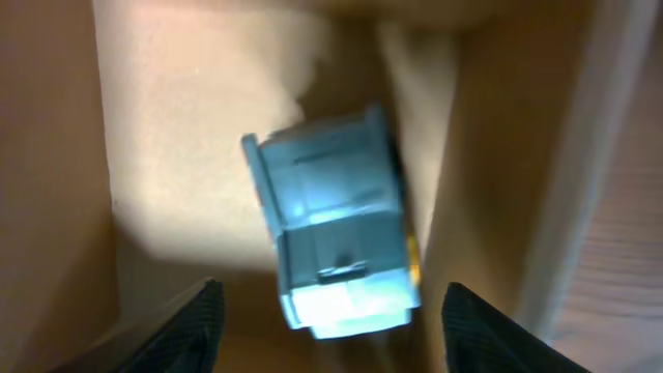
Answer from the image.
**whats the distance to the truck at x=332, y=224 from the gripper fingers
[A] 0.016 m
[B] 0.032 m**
[B]

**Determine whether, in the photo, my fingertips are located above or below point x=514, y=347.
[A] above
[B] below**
[A]

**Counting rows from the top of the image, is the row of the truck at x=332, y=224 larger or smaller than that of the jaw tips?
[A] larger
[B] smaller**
[B]

